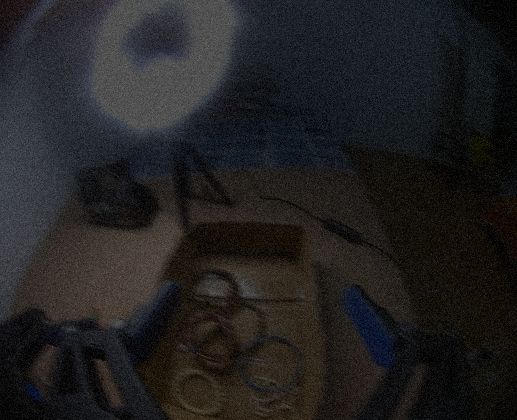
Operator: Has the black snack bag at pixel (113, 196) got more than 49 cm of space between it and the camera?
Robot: No
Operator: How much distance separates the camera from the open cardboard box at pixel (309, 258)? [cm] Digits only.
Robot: 22.7
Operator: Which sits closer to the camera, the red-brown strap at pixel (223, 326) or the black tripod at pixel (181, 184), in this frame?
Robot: red-brown strap
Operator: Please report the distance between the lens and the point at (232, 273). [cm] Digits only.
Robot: 28.2
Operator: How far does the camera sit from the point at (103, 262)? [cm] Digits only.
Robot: 31.0
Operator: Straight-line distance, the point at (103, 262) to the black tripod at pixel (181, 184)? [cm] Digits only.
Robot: 23.7
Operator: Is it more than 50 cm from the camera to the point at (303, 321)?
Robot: No
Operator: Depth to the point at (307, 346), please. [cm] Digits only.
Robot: 18.3
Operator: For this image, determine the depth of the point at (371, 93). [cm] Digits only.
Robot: 112.9
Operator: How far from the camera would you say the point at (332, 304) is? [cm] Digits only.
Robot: 24.1
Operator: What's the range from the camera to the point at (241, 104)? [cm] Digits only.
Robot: 91.0
